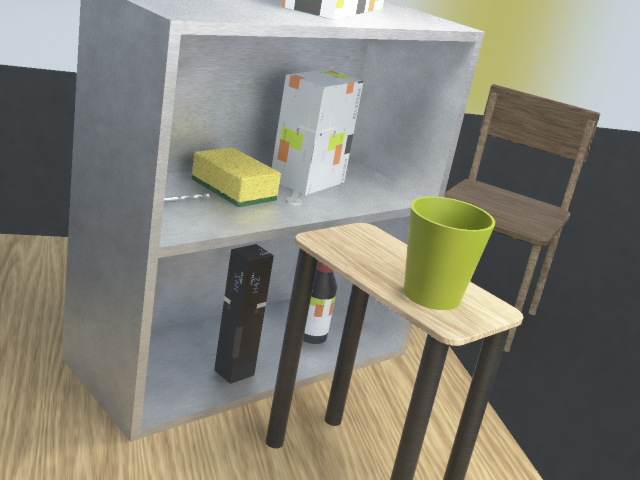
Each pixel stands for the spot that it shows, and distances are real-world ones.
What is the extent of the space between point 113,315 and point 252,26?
398 millimetres

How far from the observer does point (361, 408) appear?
3.941ft

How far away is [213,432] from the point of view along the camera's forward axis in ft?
3.588

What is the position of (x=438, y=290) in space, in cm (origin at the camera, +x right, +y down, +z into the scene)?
(12.3, 5.3, 86.1)

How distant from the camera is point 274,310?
4.576 ft

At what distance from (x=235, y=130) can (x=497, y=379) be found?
1.907 m

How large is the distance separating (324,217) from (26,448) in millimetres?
474

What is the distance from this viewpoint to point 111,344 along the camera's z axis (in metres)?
1.052

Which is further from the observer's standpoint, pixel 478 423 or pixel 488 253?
pixel 488 253

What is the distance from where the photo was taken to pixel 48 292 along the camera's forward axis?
1.349 meters

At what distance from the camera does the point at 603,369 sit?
9.991ft

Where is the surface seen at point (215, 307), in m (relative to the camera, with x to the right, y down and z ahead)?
(-0.169, 0.109, 1.338)

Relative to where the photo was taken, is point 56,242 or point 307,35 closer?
point 307,35

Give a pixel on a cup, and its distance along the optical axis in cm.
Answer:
(443, 250), 83.7 cm

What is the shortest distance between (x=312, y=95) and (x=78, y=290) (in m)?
0.411

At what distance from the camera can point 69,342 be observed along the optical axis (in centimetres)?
115.8

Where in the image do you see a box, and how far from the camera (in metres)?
(243,312), 1.134 metres

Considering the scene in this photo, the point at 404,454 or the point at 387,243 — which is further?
the point at 387,243

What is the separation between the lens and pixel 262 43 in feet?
3.872
